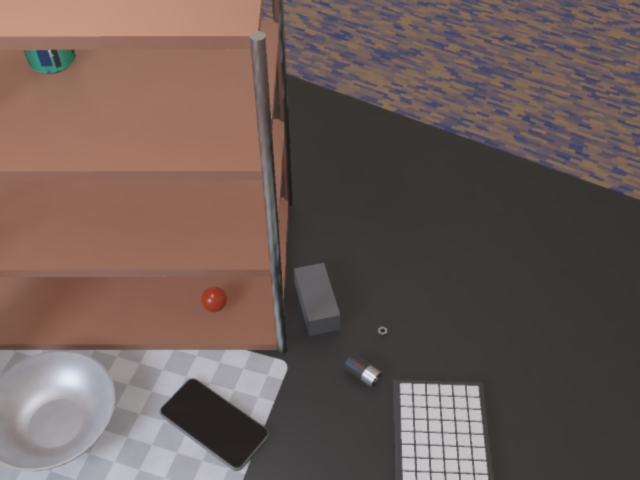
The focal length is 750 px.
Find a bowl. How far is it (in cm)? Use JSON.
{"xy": [53, 409], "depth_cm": 106.4}
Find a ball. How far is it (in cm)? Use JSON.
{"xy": [214, 299], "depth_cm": 113.3}
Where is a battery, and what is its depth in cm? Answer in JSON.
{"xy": [363, 370], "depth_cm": 108.1}
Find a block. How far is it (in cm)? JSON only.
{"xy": [317, 299], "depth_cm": 114.9}
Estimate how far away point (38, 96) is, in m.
0.946
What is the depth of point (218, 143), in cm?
88.6
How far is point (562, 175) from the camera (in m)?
1.382
